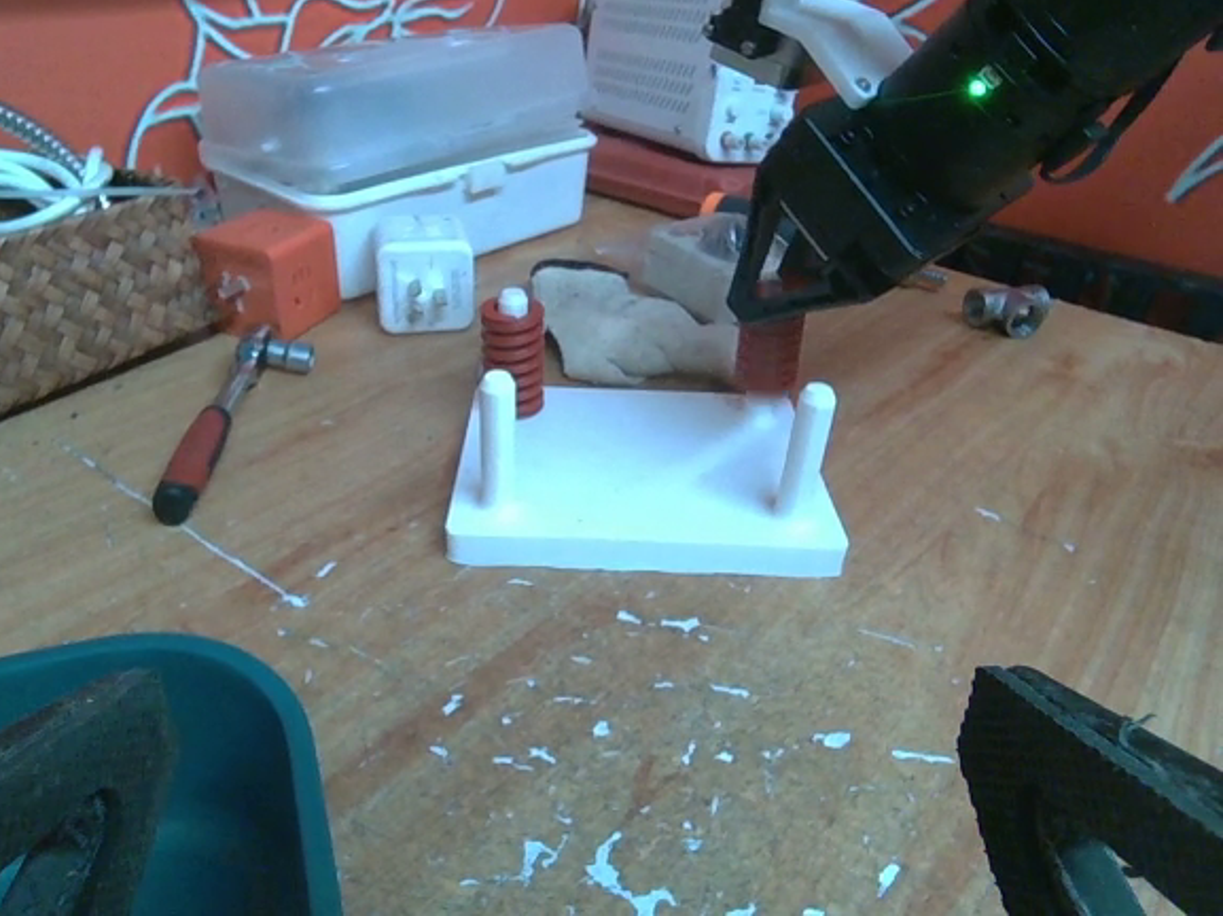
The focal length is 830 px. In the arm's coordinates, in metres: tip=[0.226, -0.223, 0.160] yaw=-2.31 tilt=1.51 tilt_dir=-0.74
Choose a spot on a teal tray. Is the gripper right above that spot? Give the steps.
Teal tray: at (240, 847)
Spot straight below the gripper: below the picture
Gap right in the picture ~ -0.087 m
Gap up in the picture ~ 0.071 m
Picture right, in the arm's axes = (cos(yaw), sin(yaw)) = (cos(-2.31), sin(-2.31)) = (-0.674, -0.739)
Picture up, in the arm's axes = (-sin(yaw), cos(yaw)) = (0.739, -0.674)
Move = gap right * picture right + gap up * picture up = -0.087 * (-0.674, -0.739) + 0.071 * (0.739, -0.674) = (0.111, 0.016) m
Goal = tip + move = (0.226, -0.223) + (0.111, 0.016) = (0.337, -0.207) m
Distance to move = sqrt(0.111**2 + 0.016**2) = 0.112 m
Lined up (within 0.02 m)? 0.112 >= 0.02, so no
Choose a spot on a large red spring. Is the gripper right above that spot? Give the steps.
Large red spring: at (509, 316)
Spot straight below the gripper: below the picture
Gap right in the picture ~ -0.026 m
Gap up in the picture ~ 0.281 m
Picture right, in the arm's axes = (cos(yaw), sin(yaw)) = (cos(-2.31), sin(-2.31)) = (-0.674, -0.739)
Picture up, in the arm's axes = (-sin(yaw), cos(yaw)) = (0.739, -0.674)
Move = gap right * picture right + gap up * picture up = -0.026 * (-0.674, -0.739) + 0.281 * (0.739, -0.674) = (0.225, -0.170) m
Goal = tip + move = (0.226, -0.223) + (0.225, -0.170) = (0.451, -0.393) m
Distance to move = sqrt(0.225**2 + (-0.170)**2) = 0.282 m
Lined up (within 0.02 m)? 0.282 >= 0.02, so no
